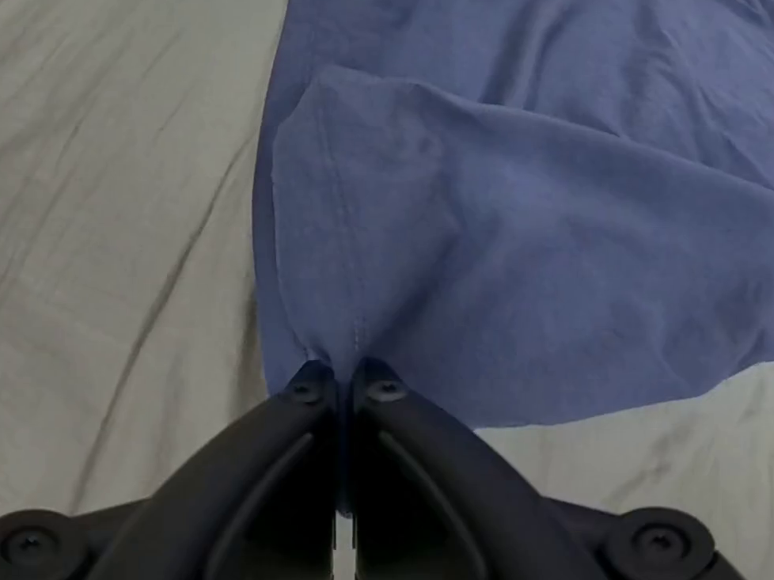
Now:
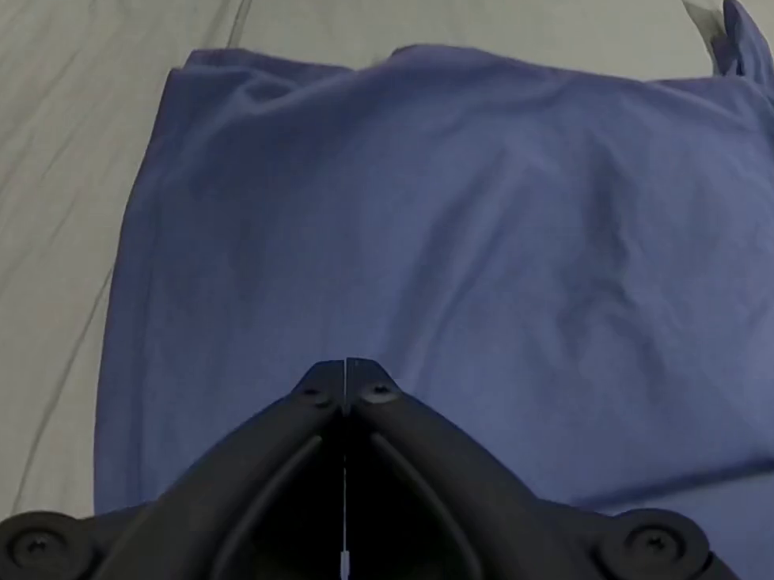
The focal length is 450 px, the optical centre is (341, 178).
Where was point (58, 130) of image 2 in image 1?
[163, 28]
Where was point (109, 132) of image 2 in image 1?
[223, 31]
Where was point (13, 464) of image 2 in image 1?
[101, 380]
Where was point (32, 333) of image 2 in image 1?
[136, 227]
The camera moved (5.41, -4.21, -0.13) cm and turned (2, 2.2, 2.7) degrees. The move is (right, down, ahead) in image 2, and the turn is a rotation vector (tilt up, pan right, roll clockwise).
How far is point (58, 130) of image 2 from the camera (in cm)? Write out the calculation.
Same point in image 1: (163, 28)
Lens distortion: too large to triangulate
Depth ~ 22.8 cm
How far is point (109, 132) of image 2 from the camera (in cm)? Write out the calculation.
Same point in image 1: (223, 31)
Lens distortion: too large to triangulate
Depth ~ 23.0 cm
